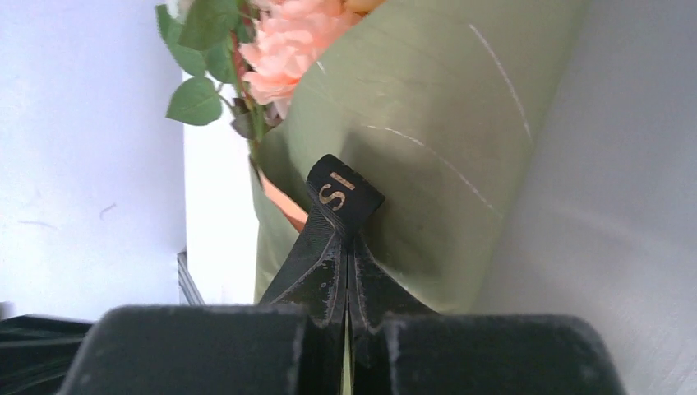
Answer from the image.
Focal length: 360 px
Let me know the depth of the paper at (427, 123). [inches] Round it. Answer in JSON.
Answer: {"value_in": 5}
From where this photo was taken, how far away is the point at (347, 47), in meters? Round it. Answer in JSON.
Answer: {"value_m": 0.13}
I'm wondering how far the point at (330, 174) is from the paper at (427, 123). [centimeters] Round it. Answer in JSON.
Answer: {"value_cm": 4}
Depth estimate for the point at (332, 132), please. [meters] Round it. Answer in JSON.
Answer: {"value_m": 0.14}
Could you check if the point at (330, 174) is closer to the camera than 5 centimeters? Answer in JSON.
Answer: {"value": false}
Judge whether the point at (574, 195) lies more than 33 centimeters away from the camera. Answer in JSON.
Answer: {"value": false}
